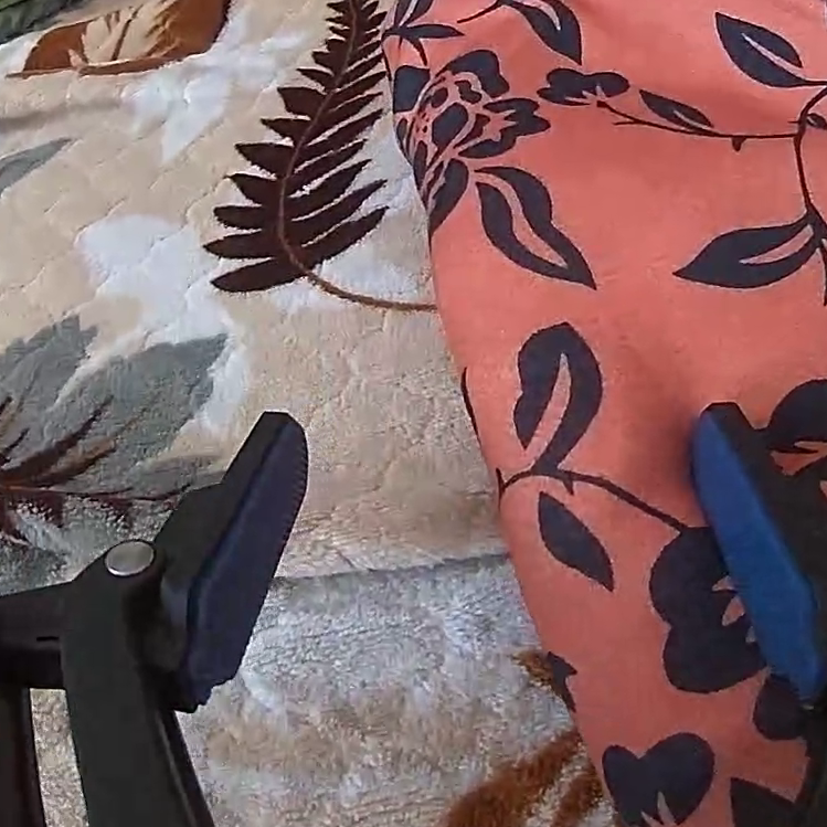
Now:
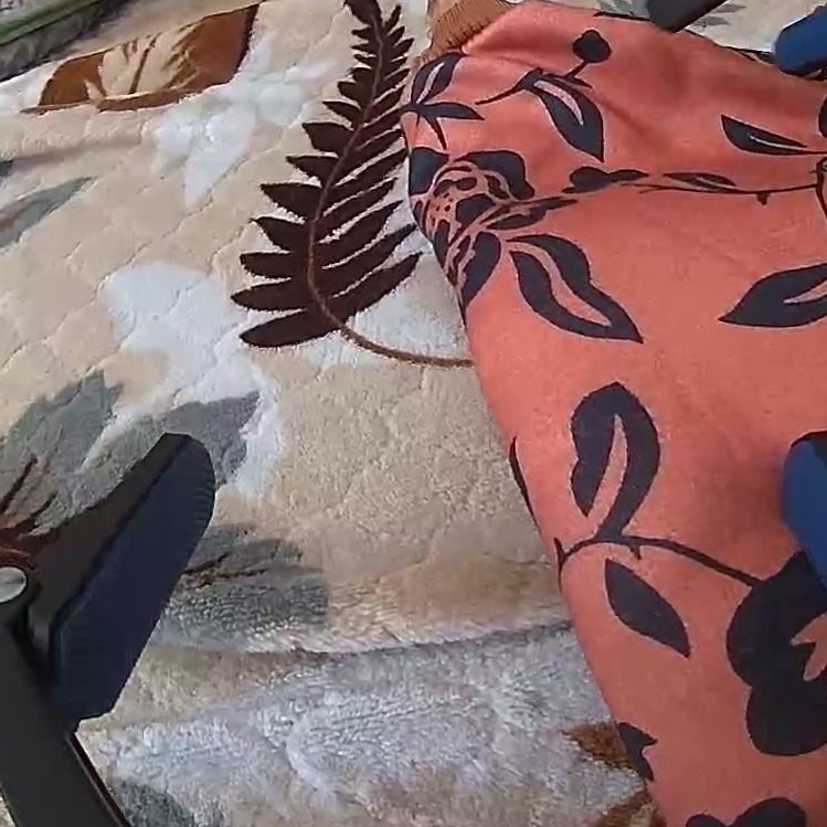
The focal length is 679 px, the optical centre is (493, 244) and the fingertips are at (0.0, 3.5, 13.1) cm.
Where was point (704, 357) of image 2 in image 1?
[653, 307]
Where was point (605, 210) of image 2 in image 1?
[574, 146]
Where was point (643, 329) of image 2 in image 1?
[596, 274]
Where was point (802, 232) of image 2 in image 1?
[770, 189]
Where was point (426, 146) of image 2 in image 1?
[409, 64]
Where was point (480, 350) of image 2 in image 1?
[441, 279]
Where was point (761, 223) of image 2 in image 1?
[729, 176]
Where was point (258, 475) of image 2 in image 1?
[224, 410]
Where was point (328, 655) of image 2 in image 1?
[284, 578]
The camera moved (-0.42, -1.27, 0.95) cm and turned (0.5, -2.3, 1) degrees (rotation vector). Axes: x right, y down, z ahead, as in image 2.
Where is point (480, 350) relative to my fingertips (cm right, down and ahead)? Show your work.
In image 1: (441, 279)
Lens distortion: small
Without the rotation = (441, 279) rotated by (-0.5, 2.3, -1) degrees = (469, 286)
Shift in y = 286 - 350 = -64 px
Pixels from centre = 286 - 244 = 42 px
Depth = (focal length * move down - pixels from centre * move ahead) / shift = (679 * (-1.27) - 42 * 0.95) / (-64) = (-862.33 - 39.9) / (-64) = -902.23 / (-64) = 14.1 cm
Right of the camera = (x - centre x) * depth / focal length = (480 - 493) * 14.1 / 679 = -0.3 cm
Down from the camera = (y - centre y) * depth / focal length = (350 - 244) * 14.1 / 679 = 2.2 cm
Offset = (right, down, depth) - fingertips = (-0.3, 2.2, 14.1) - (0.0, 3.5, 13.1) = (-0.3, -1.3, 1.0) cm
Between the fingers? maybe
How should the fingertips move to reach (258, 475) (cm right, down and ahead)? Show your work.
In image 1: (224, 410)
Lens distortion: too large to triangulate
Depth: about 16.2 cm
Right of the camera: about -6.1 cm
Down from the camera: about 6.0 cm
Offset = (right, down, depth) - fingertips = (-6.1, 6.0, 16.2) - (0.0, 3.5, 13.1) = (-6.1, 2.5, 3.1) cm
Between the fingers? no
